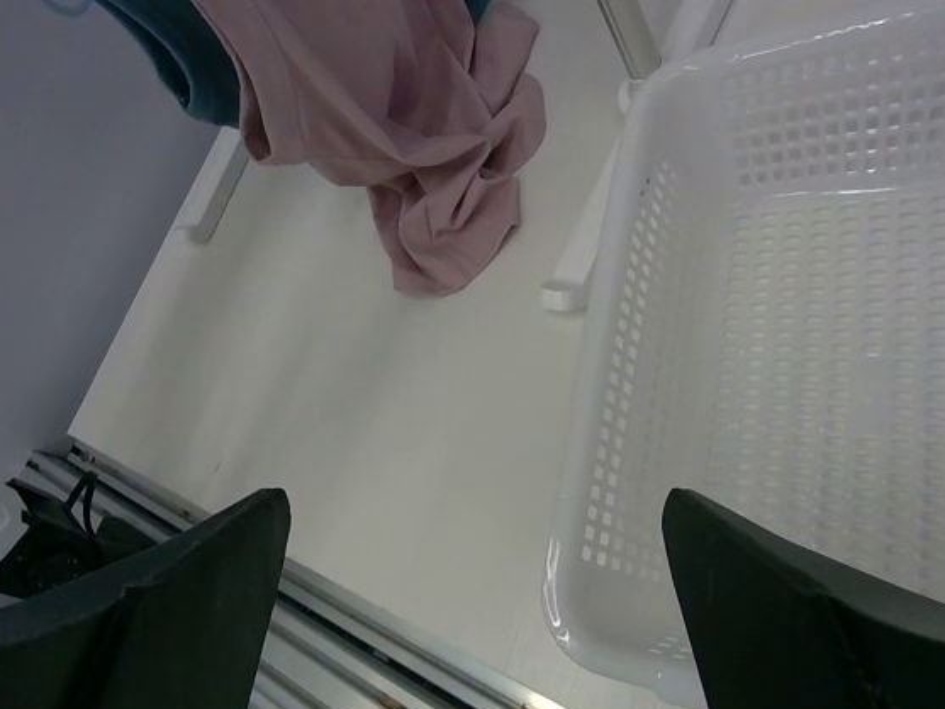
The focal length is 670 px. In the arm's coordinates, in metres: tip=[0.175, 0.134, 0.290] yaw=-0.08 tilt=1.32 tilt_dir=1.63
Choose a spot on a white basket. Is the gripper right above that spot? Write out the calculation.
White basket: pixel (801, 355)
Spot straight below the gripper: (719, 623)
Offset right in the picture: about 0.071 m
Offset up in the picture: about 0.149 m
Picture right, in the arm's axes = (cos(yaw), sin(yaw)) = (cos(-0.08), sin(-0.08)) = (0.997, -0.080)
Picture up, in the arm's axes = (-sin(yaw), cos(yaw)) = (0.080, 0.997)
Move = offset right * picture right + offset up * picture up = 0.071 * (0.997, -0.080) + 0.149 * (0.080, 0.997) = (0.083, 0.143) m
Goal = tip + move = (0.175, 0.134) + (0.083, 0.143) = (0.258, 0.277) m
Distance to move = sqrt(0.083^2 + 0.143^2) = 0.165 m
Lined up (within 0.02 m)? 0.165 >= 0.02, so no
